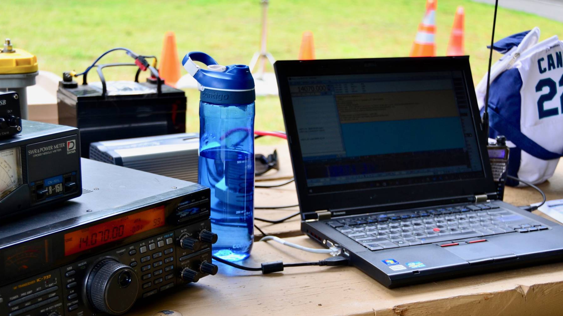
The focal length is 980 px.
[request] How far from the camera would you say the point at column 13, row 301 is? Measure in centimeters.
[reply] Looks like 97.8 centimeters.
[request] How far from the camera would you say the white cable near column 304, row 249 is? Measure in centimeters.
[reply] Looks like 127.0 centimeters.
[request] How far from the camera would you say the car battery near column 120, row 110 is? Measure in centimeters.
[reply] Looks like 144.7 centimeters.
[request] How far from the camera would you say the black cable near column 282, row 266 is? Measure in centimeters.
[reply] Looks like 122.2 centimeters.
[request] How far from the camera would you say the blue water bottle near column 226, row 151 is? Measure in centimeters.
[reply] Looks like 124.1 centimeters.
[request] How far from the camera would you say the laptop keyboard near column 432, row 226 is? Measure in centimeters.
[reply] Looks like 131.8 centimeters.
